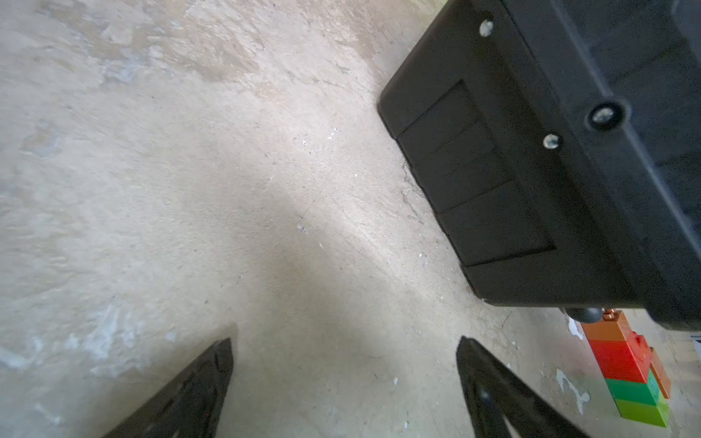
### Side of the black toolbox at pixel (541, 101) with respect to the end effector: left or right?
It's right for the black toolbox at pixel (541, 101).

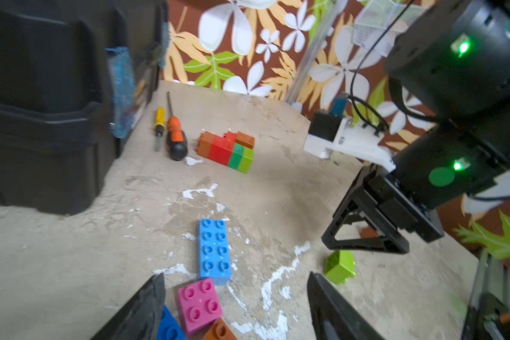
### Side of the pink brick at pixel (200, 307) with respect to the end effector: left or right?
It's left for the pink brick at pixel (200, 307).

